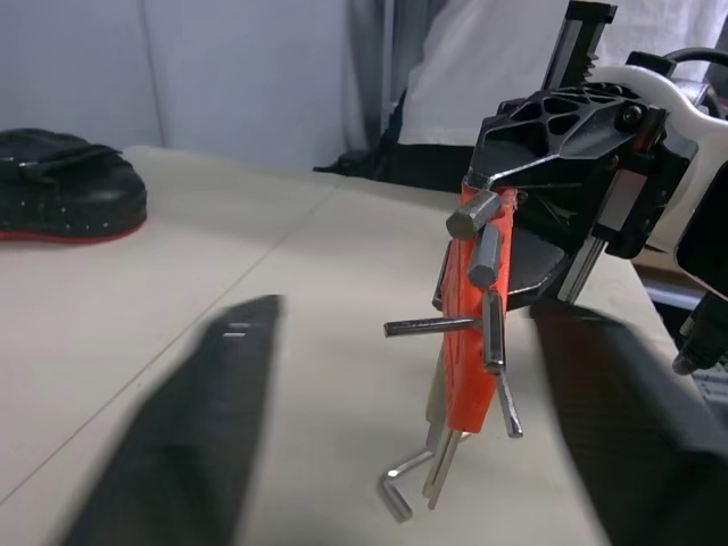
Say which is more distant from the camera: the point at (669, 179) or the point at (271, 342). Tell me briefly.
I'd go with the point at (669, 179).

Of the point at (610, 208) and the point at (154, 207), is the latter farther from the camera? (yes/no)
Yes

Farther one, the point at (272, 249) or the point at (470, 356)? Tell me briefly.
Probably the point at (272, 249).

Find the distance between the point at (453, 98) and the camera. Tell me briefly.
It's roughly 62.3 centimetres from the lens.

